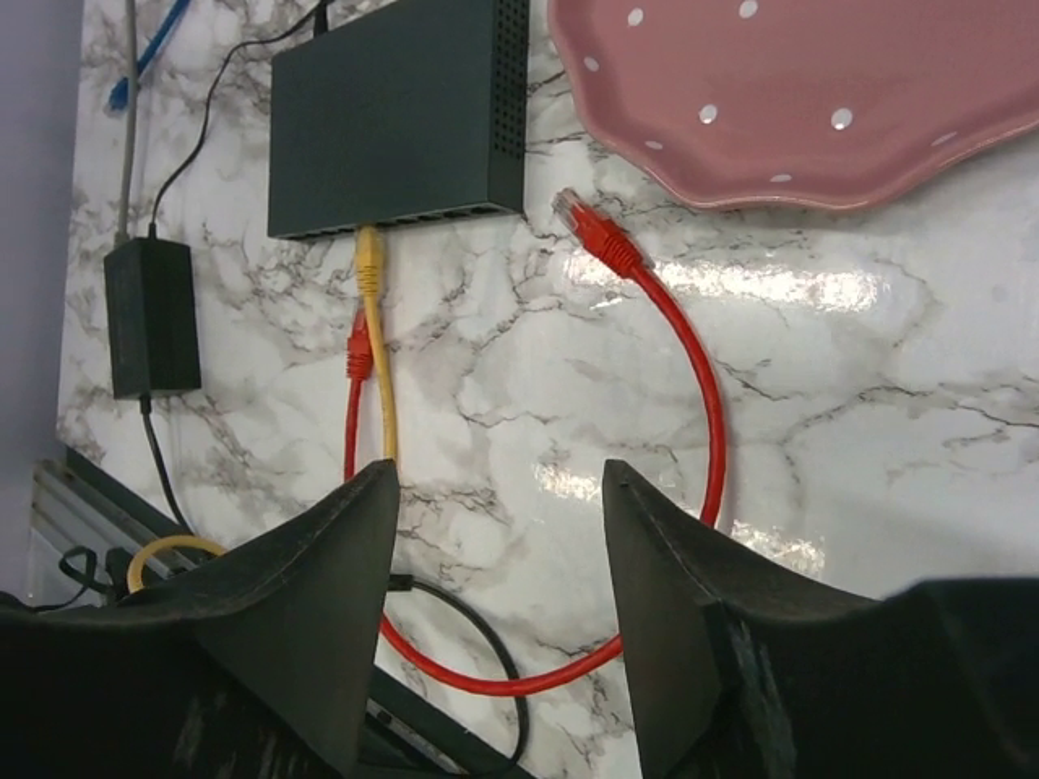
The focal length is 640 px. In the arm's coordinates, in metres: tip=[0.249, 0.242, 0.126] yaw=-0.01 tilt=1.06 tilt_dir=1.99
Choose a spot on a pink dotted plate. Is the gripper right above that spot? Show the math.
Pink dotted plate: at (780, 98)
Spot straight below the gripper: (684, 455)
Error right in the picture ≈ 0.043 m
Error up in the picture ≈ 0.118 m
Picture right, in the arm's axes = (cos(yaw), sin(yaw)) = (cos(-0.01), sin(-0.01)) = (1.000, -0.010)
Picture up, in the arm's axes = (-sin(yaw), cos(yaw)) = (0.010, 1.000)
Move = error right × picture right + error up × picture up = 0.043 × (1.000, -0.010) + 0.118 × (0.010, 1.000) = (0.044, 0.118) m
Target = tip + move = (0.249, 0.242) + (0.044, 0.118) = (0.293, 0.360) m
Distance to move = √(0.044² + 0.118²) = 0.126 m
Lined up (within 0.02 m)? 0.126 ≥ 0.02, so no
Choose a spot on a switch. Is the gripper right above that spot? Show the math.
Switch: at (398, 114)
Spot straight below the gripper: (684, 455)
Error right in the picture ≈ -0.119 m
Error up in the picture ≈ 0.154 m
Picture right, in the arm's axes = (cos(yaw), sin(yaw)) = (cos(-0.01), sin(-0.01)) = (1.000, -0.010)
Picture up, in the arm's axes = (-sin(yaw), cos(yaw)) = (0.010, 1.000)
Move = error right × picture right + error up × picture up = -0.119 × (1.000, -0.010) + 0.154 × (0.010, 1.000) = (-0.117, 0.155) m
Target = tip + move = (0.249, 0.242) + (-0.117, 0.155) = (0.132, 0.397) m
Distance to move = √((-0.117)² + 0.155²) = 0.194 m
Lined up (within 0.02 m)? 0.194 ≥ 0.02, so no
